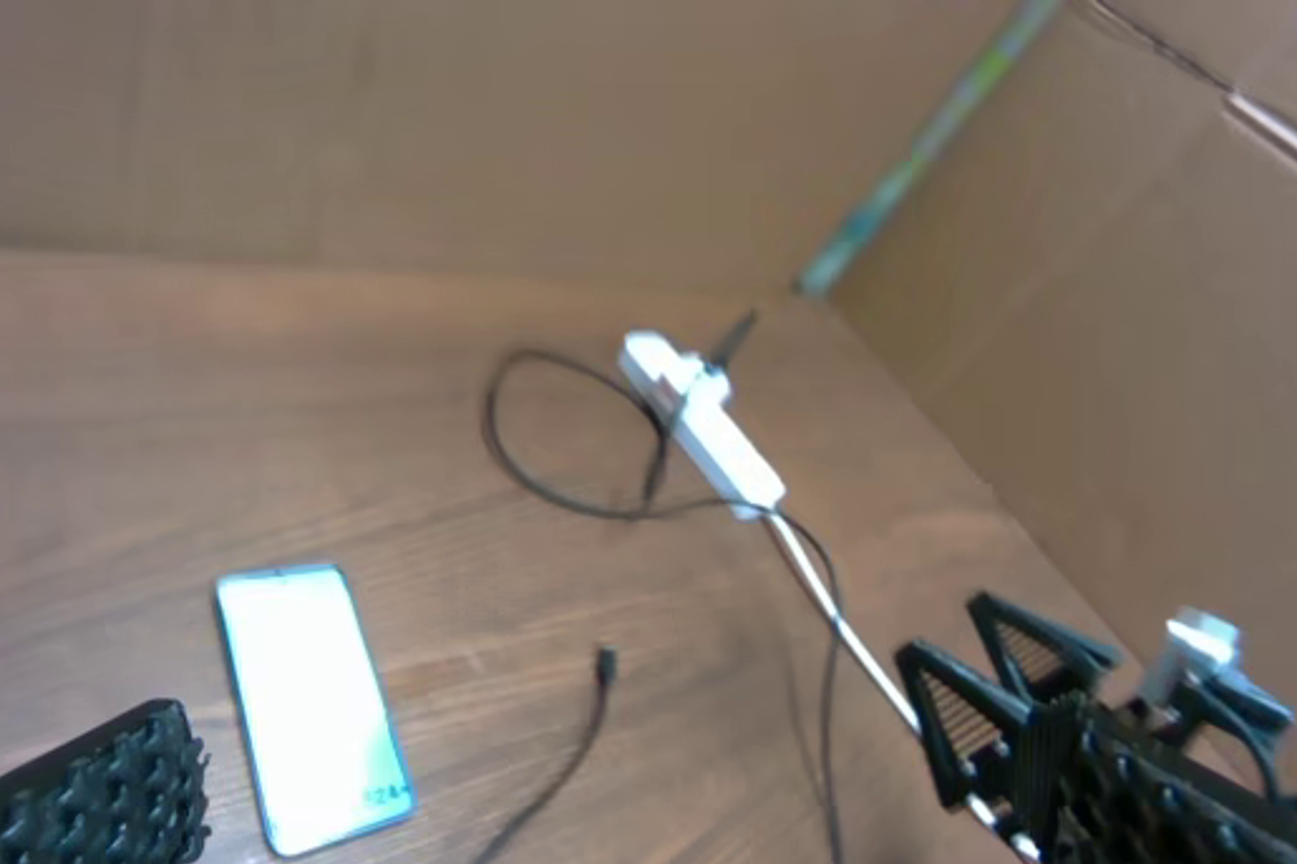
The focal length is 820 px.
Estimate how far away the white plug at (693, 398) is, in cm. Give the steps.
True span ≈ 21.6 cm
Endpoints: (641, 331), (776, 504)
Apparent span = √((776 - 641)² + (504 - 331)²) = 219 px
Depth = focal length × true span / apparent span = 820 × 21.6 / 219 = 80.9 cm
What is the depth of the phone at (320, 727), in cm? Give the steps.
True span ≈ 15.8 cm
Endpoints: (287, 568), (344, 836)
Apparent span = √((344 - 287)² + (836 - 568)²) = 274 px
Depth = focal length × true span / apparent span = 820 × 15.8 / 274 = 47.3 cm
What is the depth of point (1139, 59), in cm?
85.5
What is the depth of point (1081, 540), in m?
0.93
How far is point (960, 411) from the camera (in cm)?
102.1
